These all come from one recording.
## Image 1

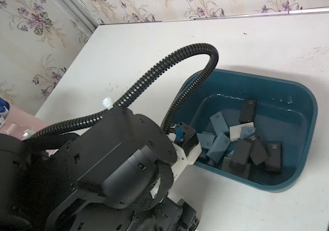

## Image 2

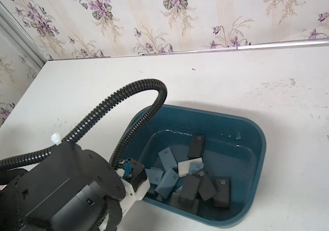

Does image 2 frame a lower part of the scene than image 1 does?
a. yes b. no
b. no
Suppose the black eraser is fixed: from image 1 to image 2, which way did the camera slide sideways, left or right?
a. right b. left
a. right
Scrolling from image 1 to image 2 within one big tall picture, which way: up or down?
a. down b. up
b. up
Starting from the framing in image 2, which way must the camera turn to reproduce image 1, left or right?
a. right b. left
b. left
